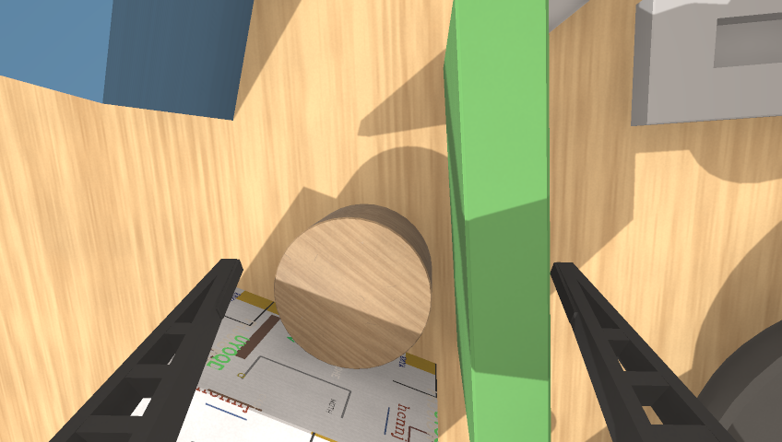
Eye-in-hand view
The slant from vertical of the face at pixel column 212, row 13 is 0 deg.
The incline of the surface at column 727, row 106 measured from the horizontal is 0 deg.
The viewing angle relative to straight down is 12 deg.
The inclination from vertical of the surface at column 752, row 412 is 90 deg.
